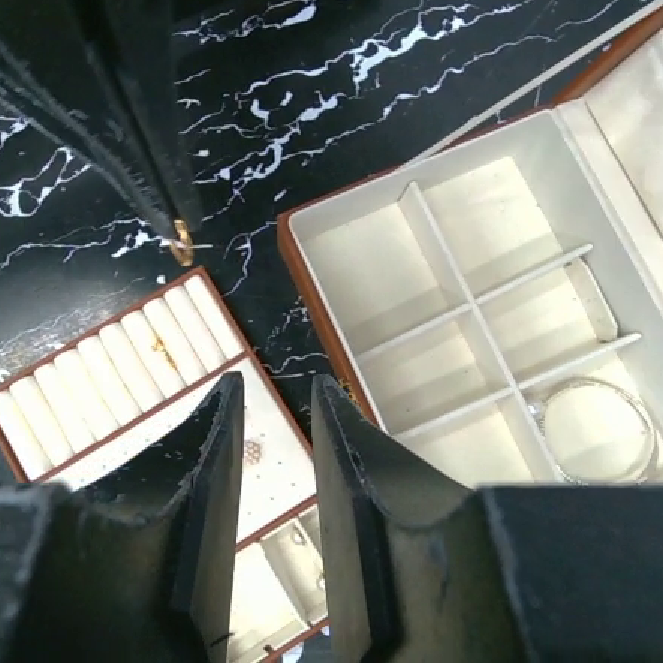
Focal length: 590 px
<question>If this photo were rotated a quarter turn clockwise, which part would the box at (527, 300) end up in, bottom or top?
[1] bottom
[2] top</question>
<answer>1</answer>
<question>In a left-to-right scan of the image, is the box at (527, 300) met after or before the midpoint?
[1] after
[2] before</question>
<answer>1</answer>
